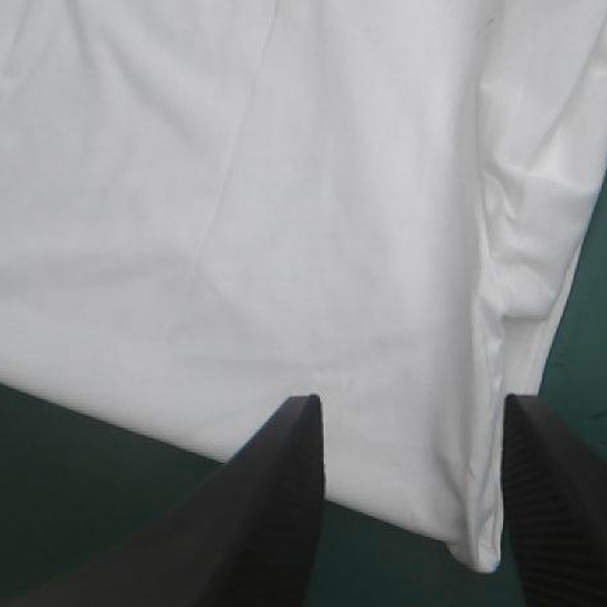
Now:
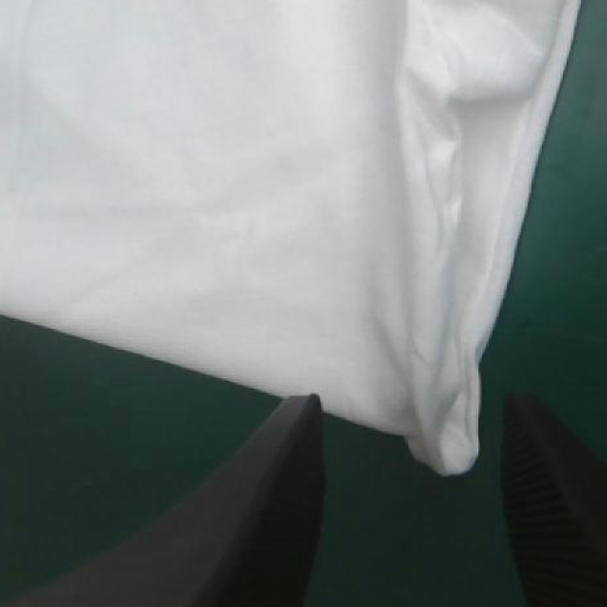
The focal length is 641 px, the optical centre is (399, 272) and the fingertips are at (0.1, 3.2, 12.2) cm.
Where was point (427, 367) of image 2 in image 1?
[477, 485]
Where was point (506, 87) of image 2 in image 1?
[533, 312]
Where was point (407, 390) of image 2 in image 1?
[460, 504]
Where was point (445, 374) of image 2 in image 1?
[486, 494]
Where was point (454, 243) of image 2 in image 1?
[496, 404]
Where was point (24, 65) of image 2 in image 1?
[200, 262]
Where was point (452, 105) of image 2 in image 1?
[503, 319]
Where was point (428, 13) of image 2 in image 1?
[492, 265]
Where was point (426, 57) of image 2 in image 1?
[491, 290]
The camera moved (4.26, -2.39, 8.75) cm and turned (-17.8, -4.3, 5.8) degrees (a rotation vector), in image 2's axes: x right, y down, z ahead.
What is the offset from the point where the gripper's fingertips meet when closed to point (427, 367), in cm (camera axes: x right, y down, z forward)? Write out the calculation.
Match in image 1: (477, 485)
Lens distortion: small
With the camera's turn undone = (477, 485) rotated by (17.8, 4.3, -5.8) degrees = (532, 269)
Disparity in x = 532 - 427 = 105 px
Pixels from centre = 532 - 399 = 133 px
Depth = (focal length * move right - pixels from centre * move ahead) / disparity = (641 * 4.26 - 133 * 8.75) / 105 = (2730.66 - 1163.75) / 105 = 1566.91 / 105 = 14.9 cm
Right of the camera = (x - centre x) * depth / focal length = (427 - 399) * 14.9 / 641 = 0.7 cm
Down from the camera = (y - centre y) * depth / focal length = (367 - 272) * 14.9 / 641 = 2.2 cm
From the fingertips = (right, down, depth) - fingertips = (0.7, 2.2, 14.9) - (0.1, 3.2, 12.2) = (0.6, -1.0, 2.7) cm
Is that point where the fingertips would close? no
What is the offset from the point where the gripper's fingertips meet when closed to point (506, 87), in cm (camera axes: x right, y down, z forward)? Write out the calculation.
Match in image 1: (533, 312)
Lens distortion: small
With the camera's turn undone = (533, 312) rotated by (17.8, 4.3, -5.8) degrees = (583, 91)
Disparity in x = 583 - 506 = 77 px
Pixels from centre = 583 - 399 = 184 px
Depth = (focal length * move right - pixels from centre * move ahead) / disparity = (641 * 4.26 - 184 * 8.75) / 77 = (2730.66 - 1610) / 77 = 1120.66 / 77 = 14.6 cm
Right of the camera = (x - centre x) * depth / focal length = (506 - 399) * 14.6 / 641 = 2.4 cm
Down from the camera = (y - centre y) * depth / focal length = (87 - 272) * 14.6 / 641 = -4.2 cm
From the fingertips = (right, down, depth) - fingertips = (2.4, -4.2, 14.6) - (0.1, 3.2, 12.2) = (2.3, -7.4, 2.4) cm
Is that point where the fingertips would close? no
